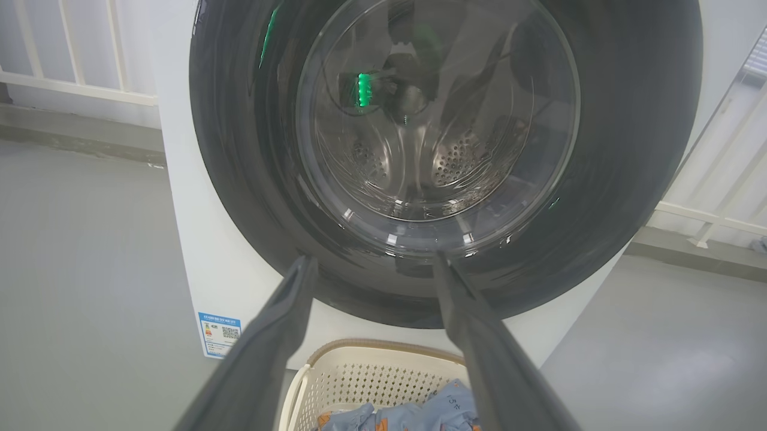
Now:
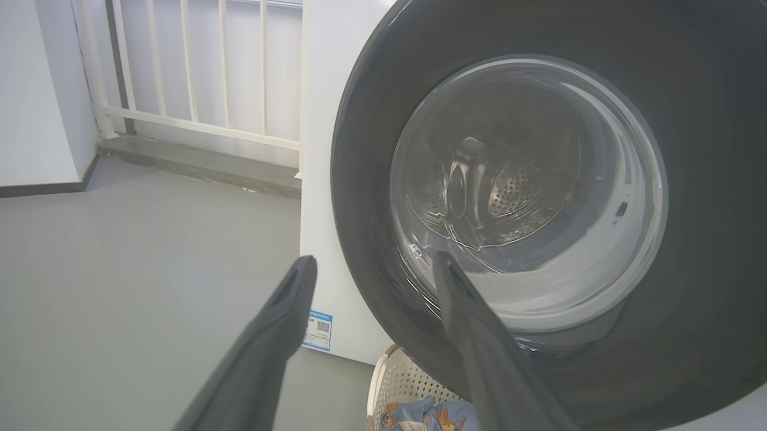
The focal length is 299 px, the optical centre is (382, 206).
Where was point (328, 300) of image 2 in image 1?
[233, 302]
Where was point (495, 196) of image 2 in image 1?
[438, 164]
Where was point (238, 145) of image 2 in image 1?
[140, 113]
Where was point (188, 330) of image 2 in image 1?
[59, 349]
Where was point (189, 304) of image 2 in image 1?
[63, 315]
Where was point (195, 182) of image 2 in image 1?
[85, 160]
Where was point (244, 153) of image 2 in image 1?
[149, 122]
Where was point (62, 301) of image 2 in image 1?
out of view
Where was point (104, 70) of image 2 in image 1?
out of view
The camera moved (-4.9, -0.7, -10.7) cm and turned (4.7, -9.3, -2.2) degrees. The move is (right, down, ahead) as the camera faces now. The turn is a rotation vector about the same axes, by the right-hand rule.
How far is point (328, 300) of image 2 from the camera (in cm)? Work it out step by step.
Match in image 1: (233, 302)
Lens distortion: small
With the camera's turn undone = (233, 302) rotated by (-4.7, 9.3, 2.2) degrees = (282, 318)
Shift in x = 282 − 328 = -46 px
Pixels from centre = 282 − 382 = -100 px
Depth = (focal length × move right − pixels from centre × move ahead) ÷ shift = (299 × (-4.9) − (-100) × (-10.7)) ÷ (-46) = (-1465.1 − 1070) ÷ (-46) = -2535.1 ÷ (-46) = 55.1 cm
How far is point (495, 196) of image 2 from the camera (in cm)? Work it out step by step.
Match in image 1: (438, 164)
Lens distortion: small
With the camera's turn undone = (438, 164) rotated by (-4.7, 9.3, 2.2) degrees = (491, 191)
Shift in y = 191 − 196 = -5 px, too small to triangulate
Estimated depth ≈ 45.2 cm
